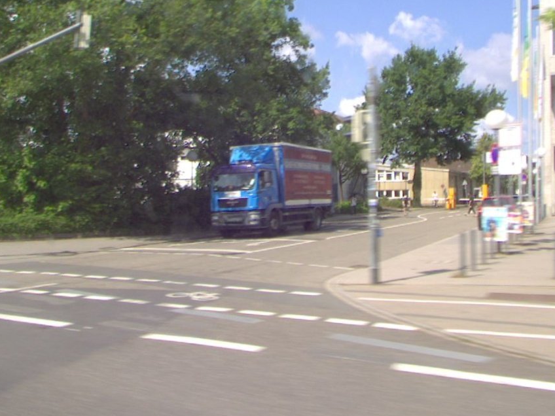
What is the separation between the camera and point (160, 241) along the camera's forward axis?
25.1 metres

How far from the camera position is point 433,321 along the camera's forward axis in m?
8.65

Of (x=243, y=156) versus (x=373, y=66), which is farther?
(x=243, y=156)

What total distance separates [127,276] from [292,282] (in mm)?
3396

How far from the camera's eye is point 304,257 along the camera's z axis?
18.0 meters

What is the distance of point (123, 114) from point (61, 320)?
2121 centimetres

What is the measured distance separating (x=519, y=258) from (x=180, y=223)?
1745cm

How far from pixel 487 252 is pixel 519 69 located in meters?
9.02

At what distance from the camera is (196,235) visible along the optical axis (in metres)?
28.1

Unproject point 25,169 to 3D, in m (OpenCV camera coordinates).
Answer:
(-9.92, -1.47, 24.85)

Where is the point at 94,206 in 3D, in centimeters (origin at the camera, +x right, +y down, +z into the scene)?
(-772, -6, 2671)

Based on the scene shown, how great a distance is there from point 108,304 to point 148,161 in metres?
20.8

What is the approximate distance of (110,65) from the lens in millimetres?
27236

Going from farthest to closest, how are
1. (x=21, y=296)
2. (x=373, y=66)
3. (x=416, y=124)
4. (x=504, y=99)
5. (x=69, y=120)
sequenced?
(x=504, y=99), (x=416, y=124), (x=69, y=120), (x=373, y=66), (x=21, y=296)

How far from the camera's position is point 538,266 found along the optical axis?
1489cm

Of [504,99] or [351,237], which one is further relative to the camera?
[504,99]

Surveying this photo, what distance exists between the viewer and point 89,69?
25.0 m

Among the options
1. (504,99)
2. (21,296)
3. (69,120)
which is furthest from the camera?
(504,99)

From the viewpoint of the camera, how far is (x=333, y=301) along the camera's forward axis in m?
10.3

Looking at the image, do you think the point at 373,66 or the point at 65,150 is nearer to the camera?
the point at 373,66

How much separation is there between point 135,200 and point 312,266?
14132 mm

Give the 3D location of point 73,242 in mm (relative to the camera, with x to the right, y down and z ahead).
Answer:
(-7661, 1238, 23769)

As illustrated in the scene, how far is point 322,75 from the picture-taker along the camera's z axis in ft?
165
